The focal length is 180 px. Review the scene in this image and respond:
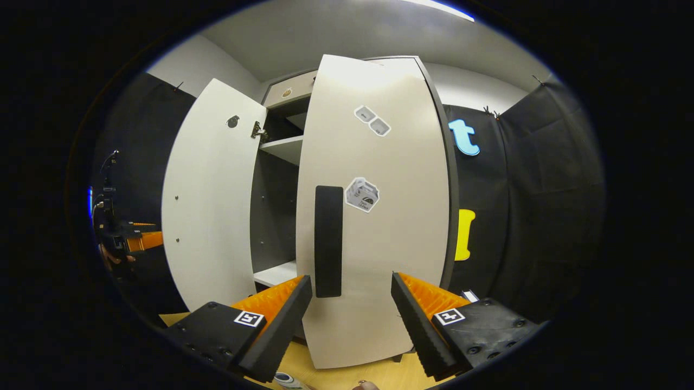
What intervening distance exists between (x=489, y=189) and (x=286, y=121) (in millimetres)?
1096

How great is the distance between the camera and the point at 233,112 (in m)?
0.345

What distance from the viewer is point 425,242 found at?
26.7cm

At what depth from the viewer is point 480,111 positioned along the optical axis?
31.87 inches

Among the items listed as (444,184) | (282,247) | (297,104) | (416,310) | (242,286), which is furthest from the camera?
(282,247)

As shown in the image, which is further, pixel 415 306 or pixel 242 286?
pixel 242 286

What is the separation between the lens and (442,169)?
0.901 feet

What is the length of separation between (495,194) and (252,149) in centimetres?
117.1

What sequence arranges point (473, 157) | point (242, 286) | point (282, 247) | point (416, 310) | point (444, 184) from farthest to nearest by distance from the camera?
1. point (473, 157)
2. point (282, 247)
3. point (242, 286)
4. point (444, 184)
5. point (416, 310)

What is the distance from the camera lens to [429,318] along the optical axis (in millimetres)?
67

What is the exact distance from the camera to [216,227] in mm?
328

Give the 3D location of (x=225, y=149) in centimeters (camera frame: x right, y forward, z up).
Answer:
(-31.3, 34.8, 14.4)

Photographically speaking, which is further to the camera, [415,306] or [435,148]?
[435,148]

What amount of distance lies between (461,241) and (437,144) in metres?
0.773

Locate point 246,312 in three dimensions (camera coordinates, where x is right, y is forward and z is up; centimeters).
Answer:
(-5.8, 6.6, -7.3)

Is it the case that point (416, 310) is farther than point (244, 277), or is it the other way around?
point (244, 277)

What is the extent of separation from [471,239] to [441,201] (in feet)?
2.483

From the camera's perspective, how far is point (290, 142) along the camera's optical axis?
0.449 metres

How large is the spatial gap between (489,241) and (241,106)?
51.30 inches

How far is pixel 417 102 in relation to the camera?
0.961 feet

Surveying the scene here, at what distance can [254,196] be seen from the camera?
0.459m

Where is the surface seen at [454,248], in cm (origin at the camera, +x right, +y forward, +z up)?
(18.8, 25.4, -10.0)

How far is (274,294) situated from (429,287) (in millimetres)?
116
